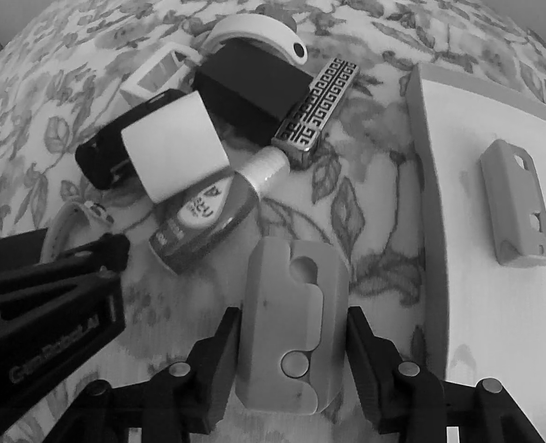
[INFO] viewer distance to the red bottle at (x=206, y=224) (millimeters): 119
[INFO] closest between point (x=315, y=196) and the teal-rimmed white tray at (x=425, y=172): teal-rimmed white tray at (x=425, y=172)
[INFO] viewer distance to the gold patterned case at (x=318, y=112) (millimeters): 143
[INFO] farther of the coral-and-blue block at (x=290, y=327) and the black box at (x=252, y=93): black box
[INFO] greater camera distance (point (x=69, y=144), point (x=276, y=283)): point (x=69, y=144)
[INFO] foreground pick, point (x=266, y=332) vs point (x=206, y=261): point (x=266, y=332)
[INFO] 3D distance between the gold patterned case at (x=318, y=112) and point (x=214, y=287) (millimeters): 103
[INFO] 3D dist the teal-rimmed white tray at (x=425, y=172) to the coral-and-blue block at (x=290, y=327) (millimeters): 93
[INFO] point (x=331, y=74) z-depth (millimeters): 154
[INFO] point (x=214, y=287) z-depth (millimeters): 129
